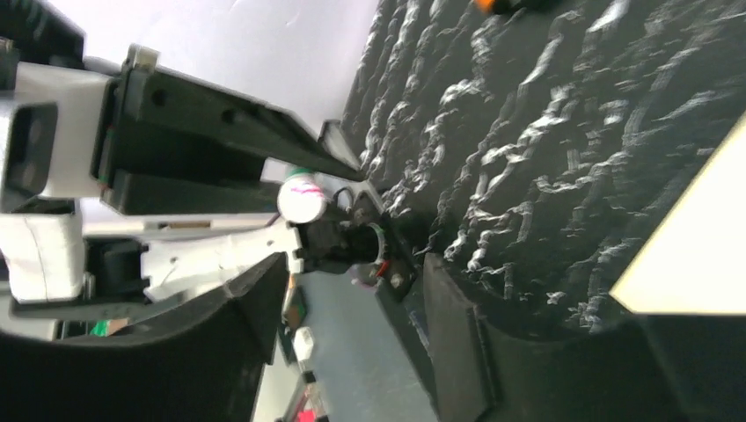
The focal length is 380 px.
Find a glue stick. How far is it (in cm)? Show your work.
Pixel: (302, 200)
Edges: (288, 176), (310, 221)
Apparent size = √((310 - 288)² + (221 - 176)²) = 50 px
Real size ≈ 2.8 cm
Depth = focal length × real size / apparent size = 380 × 2.8 / 50 = 21.3 cm
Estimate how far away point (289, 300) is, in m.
1.023
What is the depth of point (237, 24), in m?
0.597
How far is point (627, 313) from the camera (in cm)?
30.0
